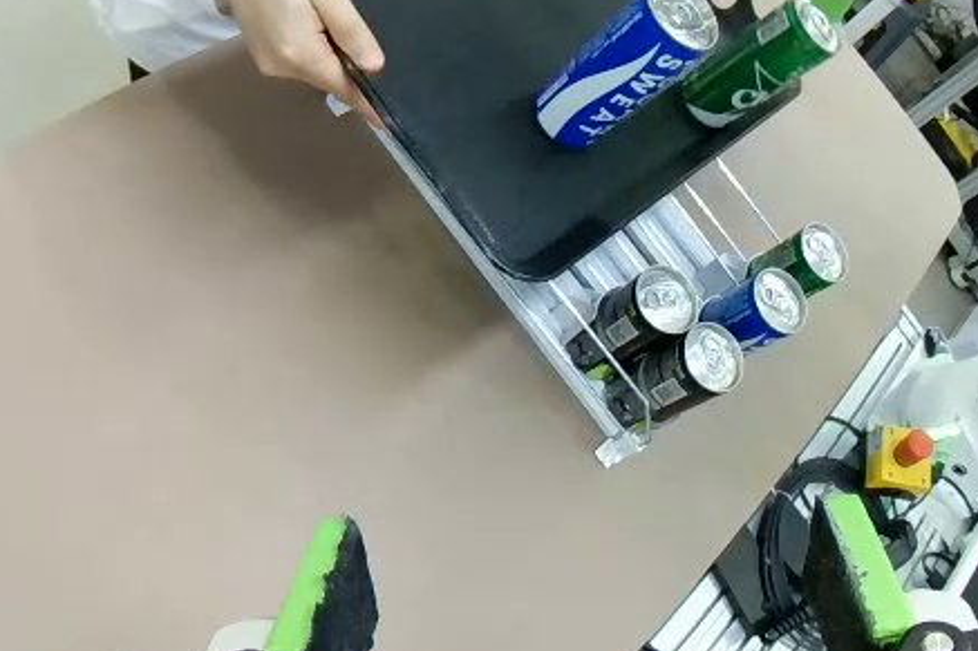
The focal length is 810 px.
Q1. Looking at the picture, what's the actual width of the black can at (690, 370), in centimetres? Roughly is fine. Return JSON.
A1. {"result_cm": 5}

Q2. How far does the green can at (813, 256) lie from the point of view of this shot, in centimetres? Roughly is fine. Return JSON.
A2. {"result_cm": 61}

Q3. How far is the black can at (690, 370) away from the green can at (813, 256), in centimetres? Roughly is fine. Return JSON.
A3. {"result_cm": 16}

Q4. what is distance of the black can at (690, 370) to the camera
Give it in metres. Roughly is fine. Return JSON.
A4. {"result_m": 0.55}

